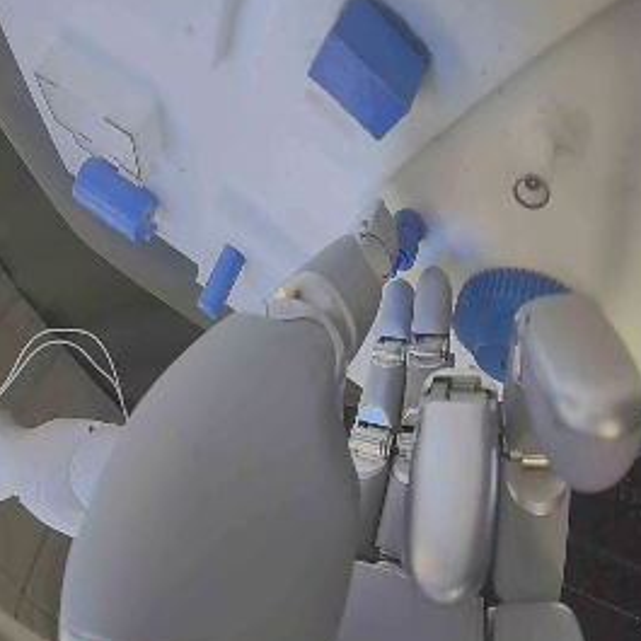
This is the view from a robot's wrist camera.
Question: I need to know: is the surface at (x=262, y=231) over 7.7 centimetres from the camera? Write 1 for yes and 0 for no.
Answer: 1

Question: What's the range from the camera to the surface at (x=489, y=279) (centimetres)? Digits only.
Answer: 11.1

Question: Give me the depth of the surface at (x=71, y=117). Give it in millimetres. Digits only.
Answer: 141

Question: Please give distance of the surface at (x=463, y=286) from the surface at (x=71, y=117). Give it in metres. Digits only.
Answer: 0.211

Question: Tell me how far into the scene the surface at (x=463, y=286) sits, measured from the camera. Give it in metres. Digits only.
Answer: 0.125

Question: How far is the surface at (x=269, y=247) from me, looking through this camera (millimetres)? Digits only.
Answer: 193

